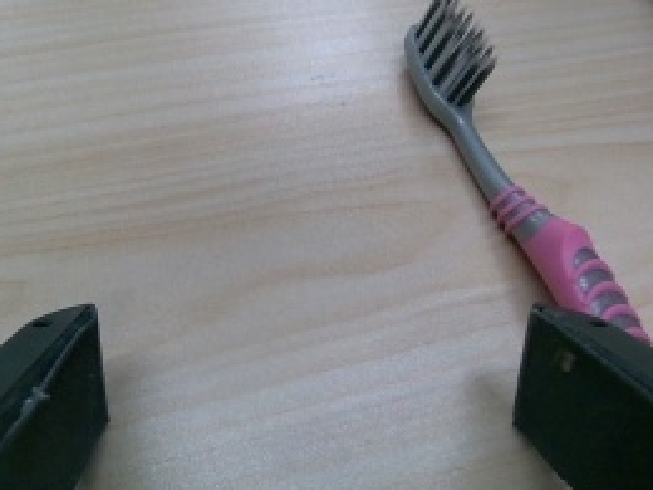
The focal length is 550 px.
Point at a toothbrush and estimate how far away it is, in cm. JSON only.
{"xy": [448, 51], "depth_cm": 13.1}
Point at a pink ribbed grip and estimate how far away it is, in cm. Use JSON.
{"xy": [586, 290], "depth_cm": 10.3}
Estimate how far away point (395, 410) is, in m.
0.104
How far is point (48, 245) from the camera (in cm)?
12.0
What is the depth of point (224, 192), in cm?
12.8
